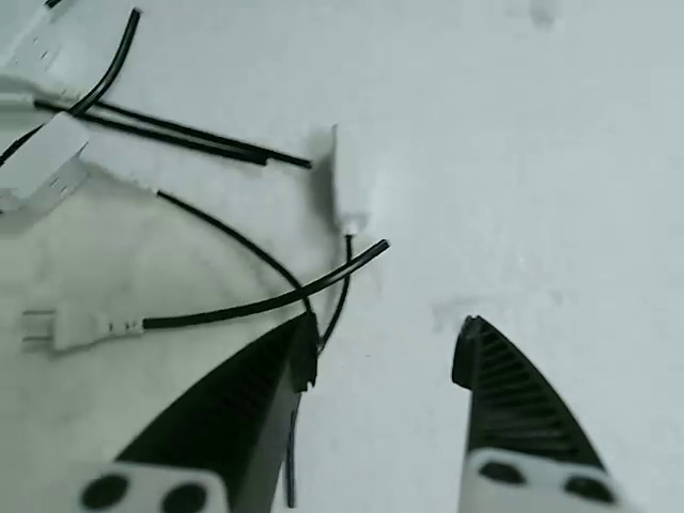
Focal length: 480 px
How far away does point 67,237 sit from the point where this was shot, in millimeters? 247 millimeters
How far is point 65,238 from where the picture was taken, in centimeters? 24.7 centimeters
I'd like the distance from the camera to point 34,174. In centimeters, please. 22.5 centimeters
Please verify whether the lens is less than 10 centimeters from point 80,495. yep
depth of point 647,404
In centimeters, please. 23.8 centimeters
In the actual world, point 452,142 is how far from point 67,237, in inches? 8.3 inches
